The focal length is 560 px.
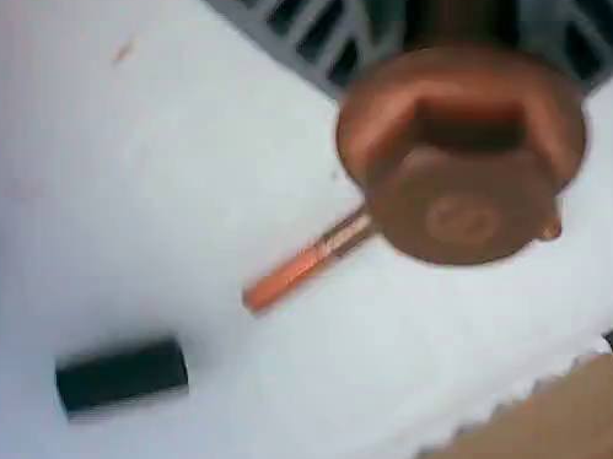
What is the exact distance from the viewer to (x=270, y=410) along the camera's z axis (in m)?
0.32

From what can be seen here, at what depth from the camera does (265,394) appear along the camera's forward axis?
0.33 m

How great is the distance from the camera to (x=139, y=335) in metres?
0.34

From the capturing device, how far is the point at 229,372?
1.087 ft

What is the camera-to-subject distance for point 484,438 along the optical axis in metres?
0.30

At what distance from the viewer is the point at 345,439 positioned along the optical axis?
0.31 metres

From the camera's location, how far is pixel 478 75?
0.219 ft

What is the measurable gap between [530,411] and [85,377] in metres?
0.26

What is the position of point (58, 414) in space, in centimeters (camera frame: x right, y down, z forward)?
(-14.8, 11.0, 33.3)

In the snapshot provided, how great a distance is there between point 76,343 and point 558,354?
28.4 centimetres

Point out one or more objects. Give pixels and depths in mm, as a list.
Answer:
- black sleeve (122, 374): 332 mm
- copper bolt (458, 156): 64 mm

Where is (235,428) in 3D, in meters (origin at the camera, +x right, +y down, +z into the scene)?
(-0.041, 0.114, 0.320)

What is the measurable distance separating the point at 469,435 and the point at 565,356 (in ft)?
0.23

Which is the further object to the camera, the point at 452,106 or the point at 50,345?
the point at 50,345

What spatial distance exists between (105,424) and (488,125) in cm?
32.2

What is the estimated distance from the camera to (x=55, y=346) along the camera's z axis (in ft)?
1.14
